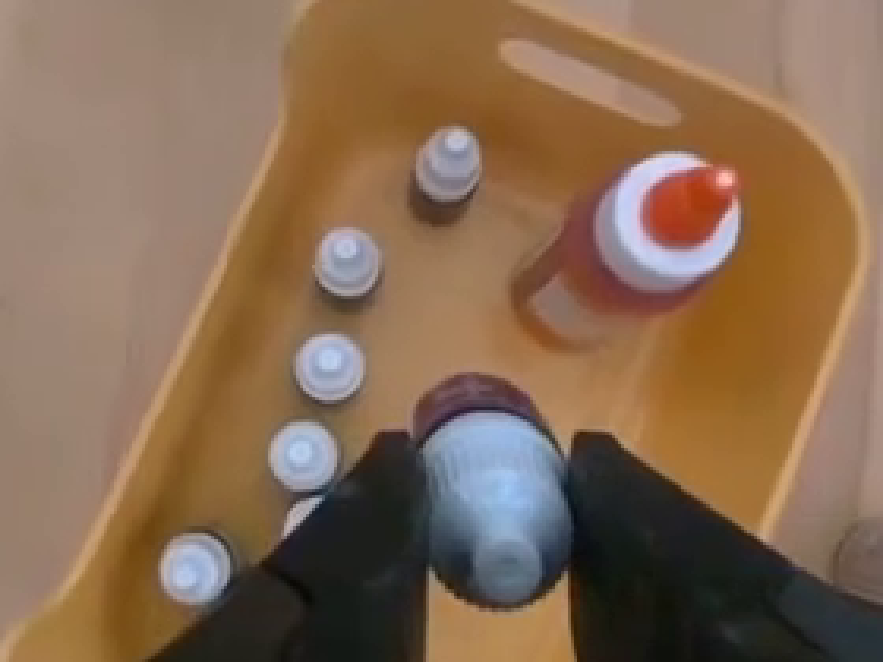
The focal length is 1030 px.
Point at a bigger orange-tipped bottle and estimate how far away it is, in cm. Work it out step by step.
Position in the image: (648, 234)
Endpoints: (593, 190), (668, 310)
Span in the image = √((668 − 593)² + (310 − 190)²) = 142 px
True span ≈ 3.1 cm
Distance from the camera = focal length × true span / span in the image = 1030 × 3.1 / 142 = 22.5 cm
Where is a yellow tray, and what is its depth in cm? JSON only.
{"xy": [704, 386], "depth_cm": 27.7}
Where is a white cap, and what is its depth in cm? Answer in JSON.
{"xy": [304, 449], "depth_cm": 25.9}
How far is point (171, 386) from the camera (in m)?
0.251
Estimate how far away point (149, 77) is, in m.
0.312
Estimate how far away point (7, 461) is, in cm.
29.5
